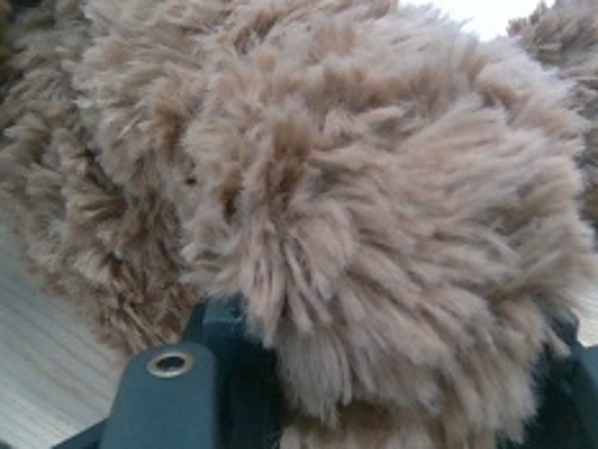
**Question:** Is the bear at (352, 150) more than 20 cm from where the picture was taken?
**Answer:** Nope

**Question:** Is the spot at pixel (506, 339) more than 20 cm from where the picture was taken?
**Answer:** Nope

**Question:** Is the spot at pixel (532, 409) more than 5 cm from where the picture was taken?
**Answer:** Yep

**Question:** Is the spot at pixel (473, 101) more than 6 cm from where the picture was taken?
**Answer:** Yep

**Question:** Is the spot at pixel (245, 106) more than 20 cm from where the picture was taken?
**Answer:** Nope

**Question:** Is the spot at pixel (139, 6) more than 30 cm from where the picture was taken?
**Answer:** Nope

